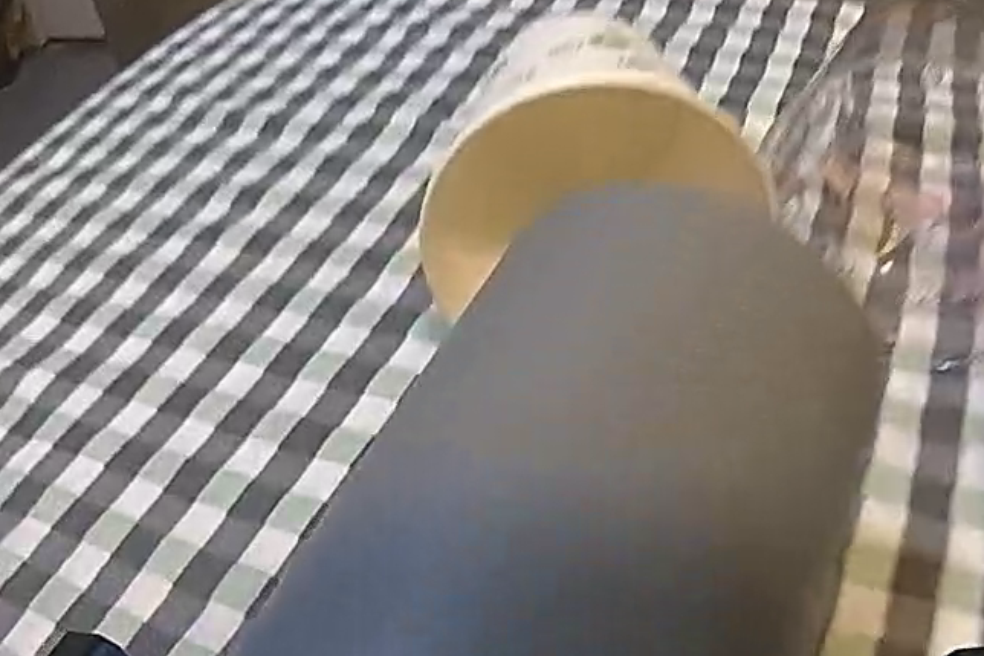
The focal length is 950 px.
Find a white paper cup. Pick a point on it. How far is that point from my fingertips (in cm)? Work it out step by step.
Where the fingertips would meet: pixel (537, 634), depth ≈ 12.9 cm
White paper cup: pixel (578, 109), depth ≈ 17.2 cm
Ahead = object depth − fingertip depth = 17.2 − 12.9 = 4.3 cm
Right of the fingertips ≈ 0.8 cm
Down from the fingertips ≈ -8.6 cm
Distance = √(ahead² + right² + down²) = √(4.3² + 0.8² + (-8.6)²) = 9.6 cm
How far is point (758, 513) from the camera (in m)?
0.11
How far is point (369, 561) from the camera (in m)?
0.10
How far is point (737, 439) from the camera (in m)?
0.11
